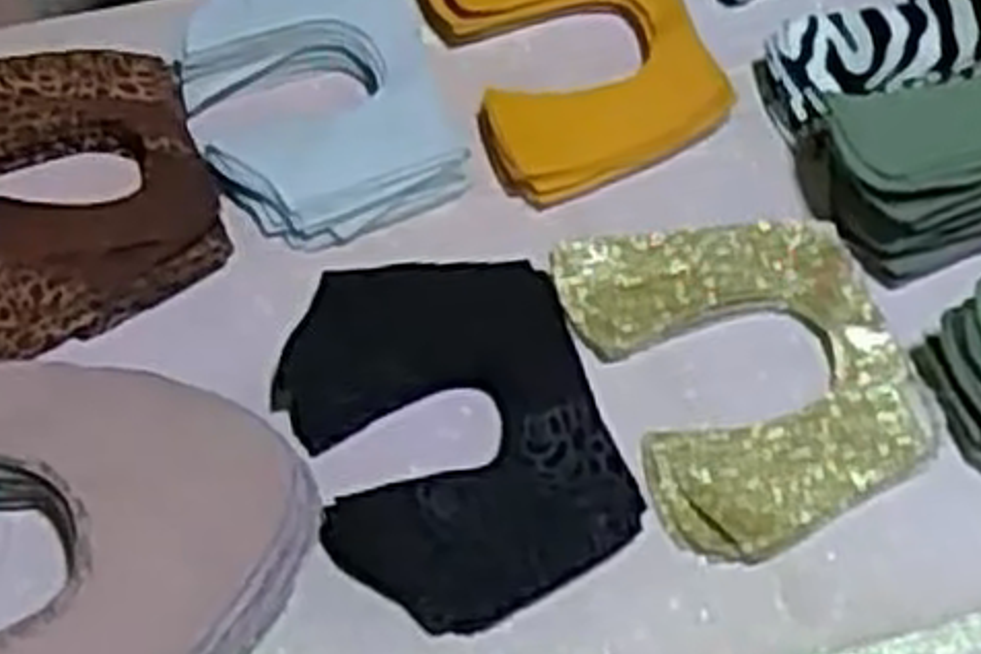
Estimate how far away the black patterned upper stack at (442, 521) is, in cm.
65.6
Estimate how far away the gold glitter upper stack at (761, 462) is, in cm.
68.1
